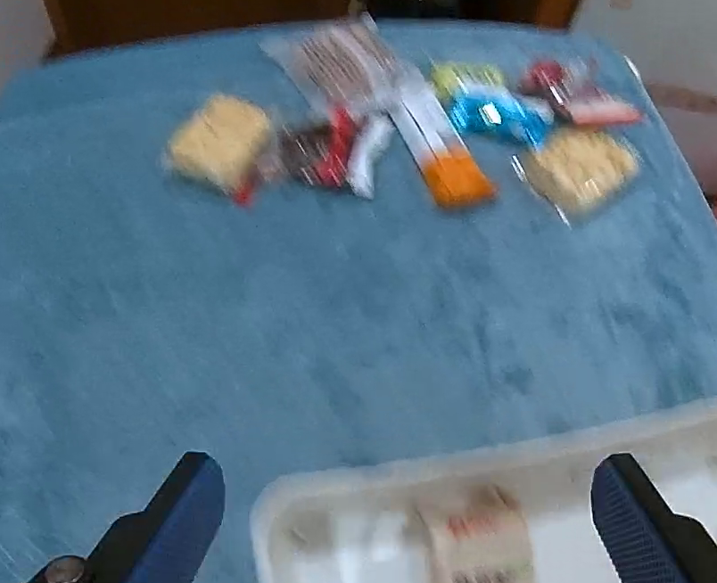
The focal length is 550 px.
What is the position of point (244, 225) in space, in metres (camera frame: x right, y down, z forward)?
(-0.081, -0.047, 0.382)

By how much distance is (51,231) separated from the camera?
0.373 metres

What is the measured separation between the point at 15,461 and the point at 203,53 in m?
0.383

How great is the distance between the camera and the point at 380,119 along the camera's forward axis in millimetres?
434

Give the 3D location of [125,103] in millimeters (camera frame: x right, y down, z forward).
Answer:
(-209, -167, 437)

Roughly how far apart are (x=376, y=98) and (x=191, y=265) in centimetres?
19.8

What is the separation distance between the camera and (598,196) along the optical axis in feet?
1.298

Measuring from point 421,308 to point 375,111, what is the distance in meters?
0.178

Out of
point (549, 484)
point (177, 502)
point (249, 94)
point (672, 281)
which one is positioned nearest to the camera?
point (177, 502)

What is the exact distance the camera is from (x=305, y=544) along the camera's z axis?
0.922 feet

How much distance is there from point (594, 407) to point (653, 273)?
0.131m

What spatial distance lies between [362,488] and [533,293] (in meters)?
0.196

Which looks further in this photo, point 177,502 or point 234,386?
point 234,386

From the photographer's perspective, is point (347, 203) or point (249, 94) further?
point (249, 94)

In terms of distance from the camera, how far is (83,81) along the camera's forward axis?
45.2 cm

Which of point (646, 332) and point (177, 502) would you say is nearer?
point (177, 502)

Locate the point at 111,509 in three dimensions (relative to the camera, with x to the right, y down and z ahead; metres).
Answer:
(-0.149, 0.127, 0.285)

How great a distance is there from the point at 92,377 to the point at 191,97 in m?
0.254

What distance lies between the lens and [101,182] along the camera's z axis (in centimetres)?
39.6

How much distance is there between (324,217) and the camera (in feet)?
1.278

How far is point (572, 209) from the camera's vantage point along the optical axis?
0.392 m

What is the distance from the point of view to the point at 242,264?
0.368 m

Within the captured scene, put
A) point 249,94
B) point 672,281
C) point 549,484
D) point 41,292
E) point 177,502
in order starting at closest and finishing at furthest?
1. point 177,502
2. point 549,484
3. point 41,292
4. point 672,281
5. point 249,94
